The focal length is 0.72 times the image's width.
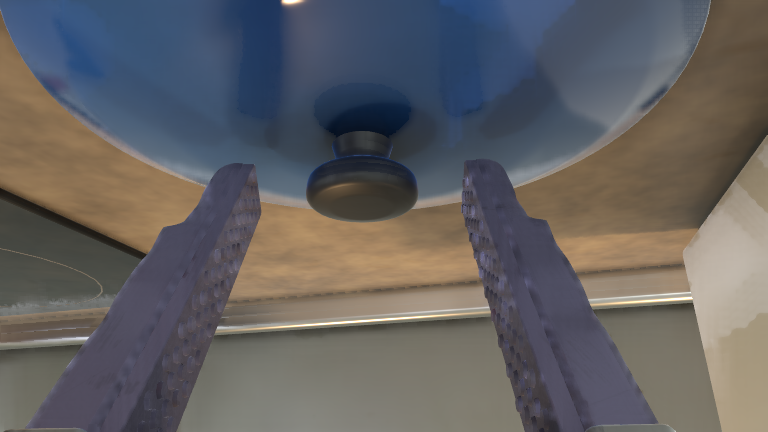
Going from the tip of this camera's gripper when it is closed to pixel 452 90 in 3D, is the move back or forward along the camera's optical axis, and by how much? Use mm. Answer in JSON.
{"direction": "back", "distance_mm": 22}

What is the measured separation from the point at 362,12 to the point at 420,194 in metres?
0.100

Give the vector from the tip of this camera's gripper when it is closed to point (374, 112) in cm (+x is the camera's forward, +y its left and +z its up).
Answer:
(-1.5, -0.4, 2.0)

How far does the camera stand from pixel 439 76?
0.141 metres

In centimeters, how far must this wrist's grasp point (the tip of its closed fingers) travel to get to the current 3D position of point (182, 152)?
6.3

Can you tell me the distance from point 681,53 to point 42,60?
0.178 metres

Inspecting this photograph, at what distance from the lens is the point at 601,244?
1.141 ft

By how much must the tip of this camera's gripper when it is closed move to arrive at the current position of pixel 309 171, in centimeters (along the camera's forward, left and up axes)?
(1.8, 1.8, 0.6)

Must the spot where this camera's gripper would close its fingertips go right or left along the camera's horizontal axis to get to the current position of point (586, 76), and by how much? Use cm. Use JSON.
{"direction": "right", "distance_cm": 6.2}

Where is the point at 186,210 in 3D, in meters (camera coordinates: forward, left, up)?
(0.286, 0.101, 0.003)

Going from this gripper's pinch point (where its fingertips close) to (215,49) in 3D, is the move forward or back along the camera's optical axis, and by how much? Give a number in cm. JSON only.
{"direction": "back", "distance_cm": 3.4}

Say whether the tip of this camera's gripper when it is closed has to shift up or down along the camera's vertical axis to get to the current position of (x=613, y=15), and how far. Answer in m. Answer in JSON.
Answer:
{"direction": "up", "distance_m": 0.039}

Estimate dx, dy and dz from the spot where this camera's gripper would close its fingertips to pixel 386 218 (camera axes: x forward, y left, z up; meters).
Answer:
(0.003, -0.008, -0.010)

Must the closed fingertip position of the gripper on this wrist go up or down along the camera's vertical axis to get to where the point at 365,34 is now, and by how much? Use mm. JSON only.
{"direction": "up", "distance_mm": 33}

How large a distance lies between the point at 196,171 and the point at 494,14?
0.125 metres

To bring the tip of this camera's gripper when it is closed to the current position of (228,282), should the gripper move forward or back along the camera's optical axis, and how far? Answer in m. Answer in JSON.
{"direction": "back", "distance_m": 0.036}

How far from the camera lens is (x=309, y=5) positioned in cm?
12.1

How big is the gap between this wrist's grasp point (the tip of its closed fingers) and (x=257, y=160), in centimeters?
3.8

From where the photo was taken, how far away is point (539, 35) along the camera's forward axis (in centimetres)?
13.3

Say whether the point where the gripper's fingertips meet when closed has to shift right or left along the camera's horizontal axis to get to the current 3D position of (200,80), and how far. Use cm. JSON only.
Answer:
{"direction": "left", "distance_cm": 4.0}
